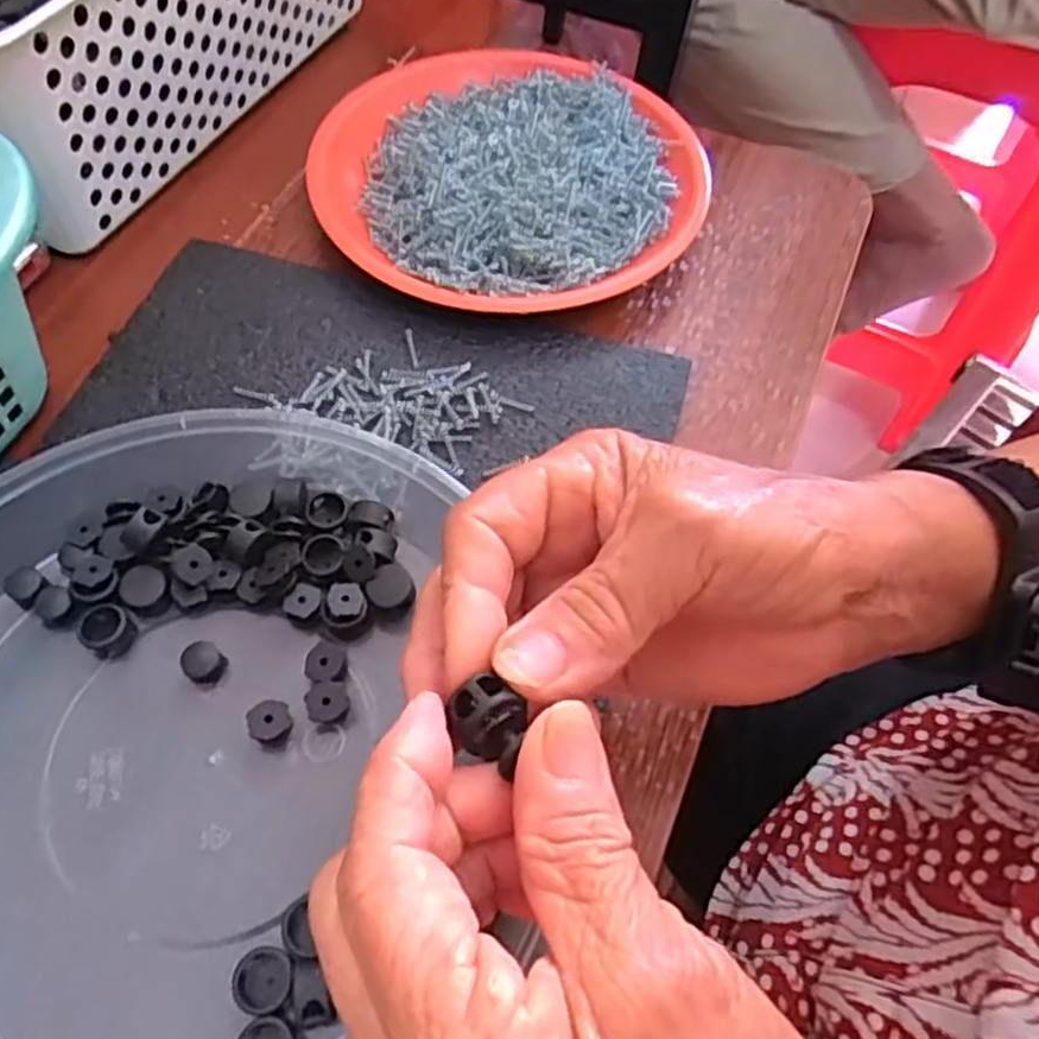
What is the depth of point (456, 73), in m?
0.386
